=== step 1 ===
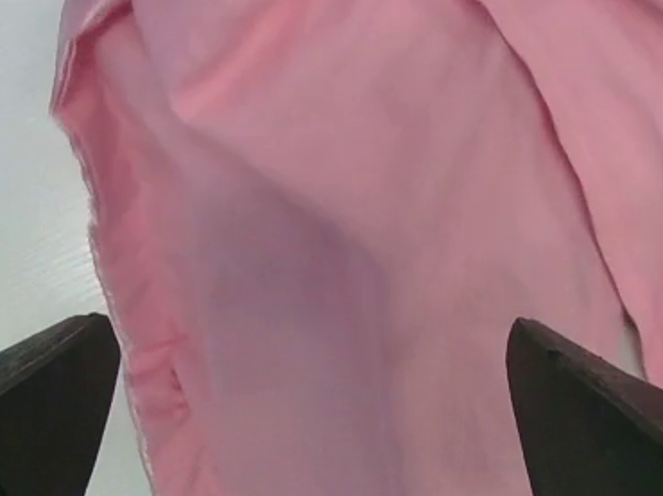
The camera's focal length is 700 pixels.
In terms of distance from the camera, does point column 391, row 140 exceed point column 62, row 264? No
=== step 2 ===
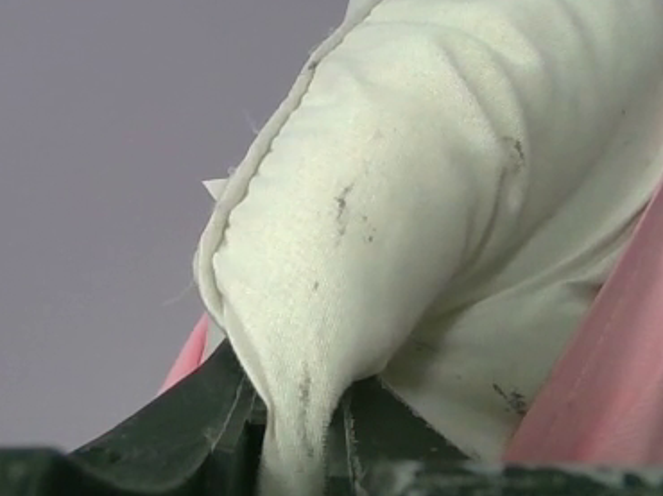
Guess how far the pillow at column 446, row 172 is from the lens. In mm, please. 134
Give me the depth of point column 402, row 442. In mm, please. 87
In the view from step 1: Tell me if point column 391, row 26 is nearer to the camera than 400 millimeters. Yes
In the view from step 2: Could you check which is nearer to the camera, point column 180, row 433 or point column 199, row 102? point column 180, row 433
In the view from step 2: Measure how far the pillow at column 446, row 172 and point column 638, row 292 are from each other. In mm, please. 77
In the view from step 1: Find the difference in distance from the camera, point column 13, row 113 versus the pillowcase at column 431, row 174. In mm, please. 142
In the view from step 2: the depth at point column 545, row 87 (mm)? 154
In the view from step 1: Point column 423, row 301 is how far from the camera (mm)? 229
